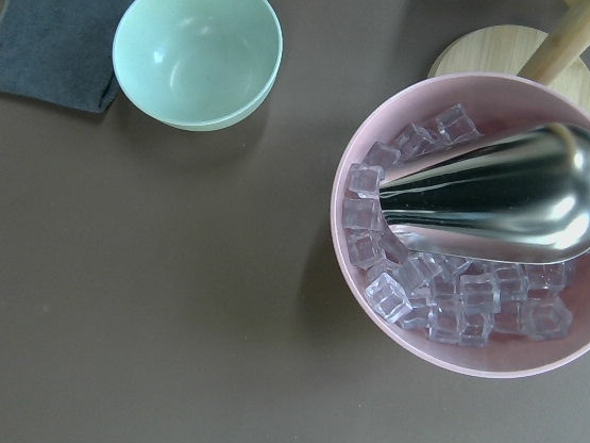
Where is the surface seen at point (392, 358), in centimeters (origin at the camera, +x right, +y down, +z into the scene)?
(7.7, 10.7, 38.7)

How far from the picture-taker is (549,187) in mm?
294

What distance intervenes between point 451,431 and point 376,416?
57mm

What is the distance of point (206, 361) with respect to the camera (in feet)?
1.290

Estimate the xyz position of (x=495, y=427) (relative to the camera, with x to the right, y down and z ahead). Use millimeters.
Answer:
(153, 157, 373)

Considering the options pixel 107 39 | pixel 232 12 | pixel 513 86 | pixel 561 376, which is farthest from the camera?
pixel 107 39

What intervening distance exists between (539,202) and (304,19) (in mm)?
271

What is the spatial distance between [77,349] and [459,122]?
34.6 cm

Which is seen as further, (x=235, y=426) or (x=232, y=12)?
(x=232, y=12)

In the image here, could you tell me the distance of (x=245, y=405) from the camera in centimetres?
38.5

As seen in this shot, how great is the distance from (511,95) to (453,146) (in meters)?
0.053

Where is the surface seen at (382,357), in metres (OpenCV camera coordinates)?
(0.069, 0.106, 0.387)

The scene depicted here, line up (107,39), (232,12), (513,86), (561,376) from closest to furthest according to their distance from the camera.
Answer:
(513,86) → (561,376) → (232,12) → (107,39)

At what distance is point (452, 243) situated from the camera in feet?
1.062

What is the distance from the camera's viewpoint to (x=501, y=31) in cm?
42.7

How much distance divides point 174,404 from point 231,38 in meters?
0.306

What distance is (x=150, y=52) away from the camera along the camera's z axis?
0.414 meters

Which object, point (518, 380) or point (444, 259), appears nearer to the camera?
point (444, 259)

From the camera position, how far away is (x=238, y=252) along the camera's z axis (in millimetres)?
409

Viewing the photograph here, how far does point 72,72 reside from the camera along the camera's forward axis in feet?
1.441

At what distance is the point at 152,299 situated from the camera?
0.405 metres

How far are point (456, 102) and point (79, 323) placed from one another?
1.117 feet

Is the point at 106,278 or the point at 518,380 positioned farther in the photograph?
the point at 106,278
